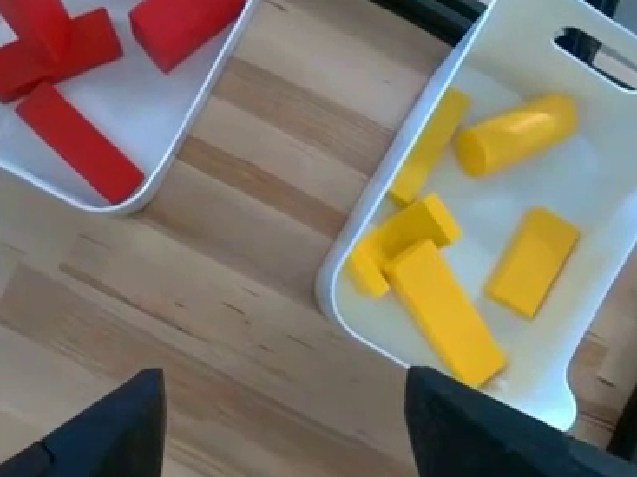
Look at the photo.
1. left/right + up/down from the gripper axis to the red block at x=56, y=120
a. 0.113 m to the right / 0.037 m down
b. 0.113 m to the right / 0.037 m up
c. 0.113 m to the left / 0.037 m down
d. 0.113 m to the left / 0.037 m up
d
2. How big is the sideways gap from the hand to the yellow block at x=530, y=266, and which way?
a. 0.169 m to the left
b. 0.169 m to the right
b
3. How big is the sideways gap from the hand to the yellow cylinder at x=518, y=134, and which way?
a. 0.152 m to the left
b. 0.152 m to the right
b
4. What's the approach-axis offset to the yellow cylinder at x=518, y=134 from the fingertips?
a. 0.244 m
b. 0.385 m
a
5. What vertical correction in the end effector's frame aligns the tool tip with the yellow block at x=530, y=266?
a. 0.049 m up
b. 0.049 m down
b
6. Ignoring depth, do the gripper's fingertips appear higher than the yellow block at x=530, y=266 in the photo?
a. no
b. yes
a
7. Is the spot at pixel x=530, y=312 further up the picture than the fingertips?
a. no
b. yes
b
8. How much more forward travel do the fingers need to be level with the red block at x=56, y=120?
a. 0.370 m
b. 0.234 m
b
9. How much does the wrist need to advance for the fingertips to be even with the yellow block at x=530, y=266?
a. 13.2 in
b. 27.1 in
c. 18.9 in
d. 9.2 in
d
